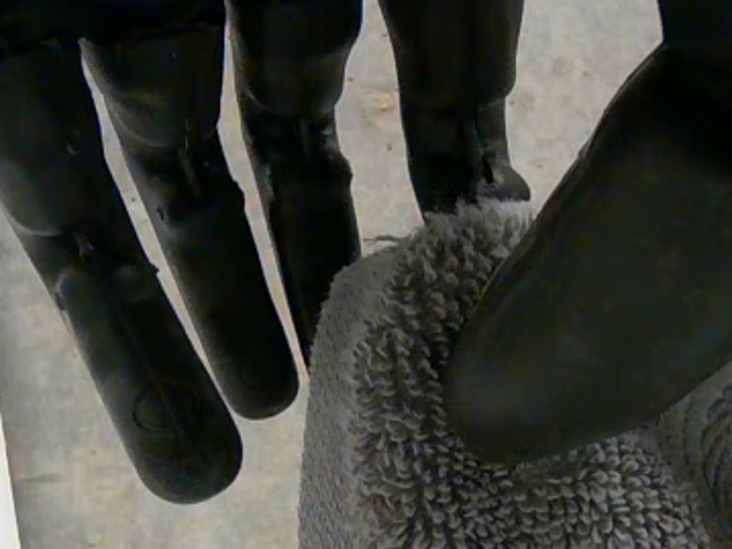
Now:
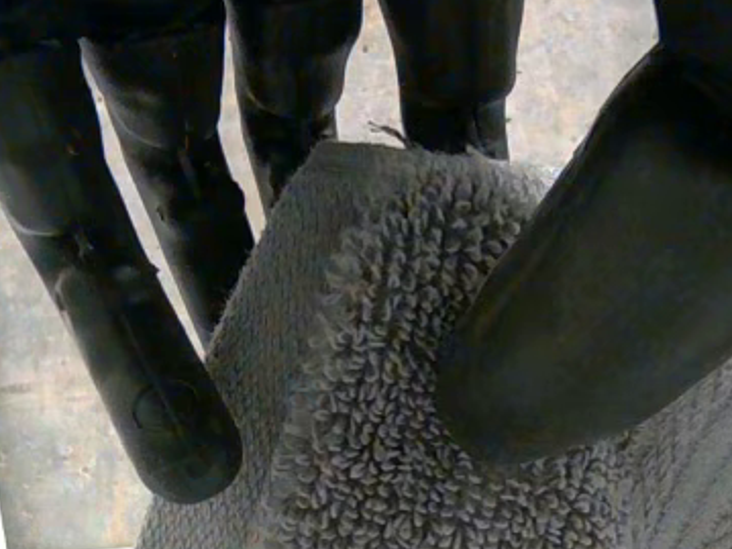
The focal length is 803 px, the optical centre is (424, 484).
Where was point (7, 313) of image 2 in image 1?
[39, 405]
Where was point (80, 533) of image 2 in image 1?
out of view
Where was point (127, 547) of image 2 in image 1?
out of view
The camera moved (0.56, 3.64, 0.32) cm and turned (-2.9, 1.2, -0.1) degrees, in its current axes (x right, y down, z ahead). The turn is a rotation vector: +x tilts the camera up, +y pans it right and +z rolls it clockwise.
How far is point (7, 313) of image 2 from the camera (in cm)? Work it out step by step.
In image 1: (39, 405)
Lens distortion: small
Without the rotation = (39, 405) rotated by (2.9, -1.2, 0.1) degrees = (16, 362)
Parallax in y = 362 - 313 = 49 px
Pixels from centre = 362 - 484 = -122 px
Depth = (focal length · move down - pixels from centre · move ahead) / parallax = (803 · 3.64 - (-122) · 0.32) / 49 = (2922.92 - (-39.04)) / 49 = 2961.96 / 49 = 60.4 cm
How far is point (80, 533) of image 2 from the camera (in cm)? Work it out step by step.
In image 1: out of view, so can't triangulate
Depth ≈ 64.2 cm
